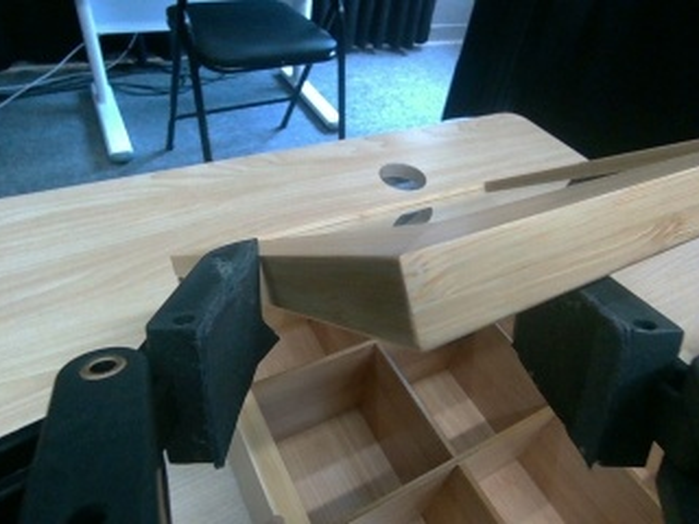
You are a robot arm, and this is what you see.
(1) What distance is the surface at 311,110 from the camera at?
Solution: 1.772 m.
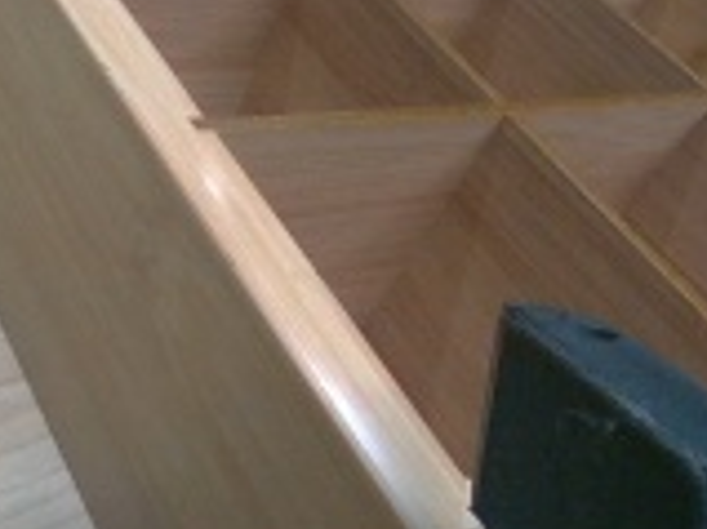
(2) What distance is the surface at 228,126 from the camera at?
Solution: 0.154 m.
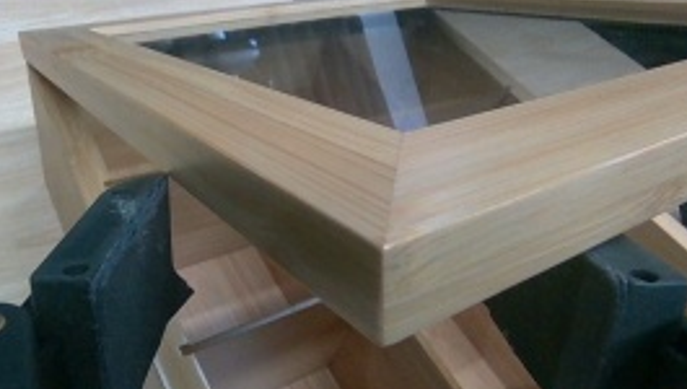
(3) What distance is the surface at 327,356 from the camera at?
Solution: 0.231 m.
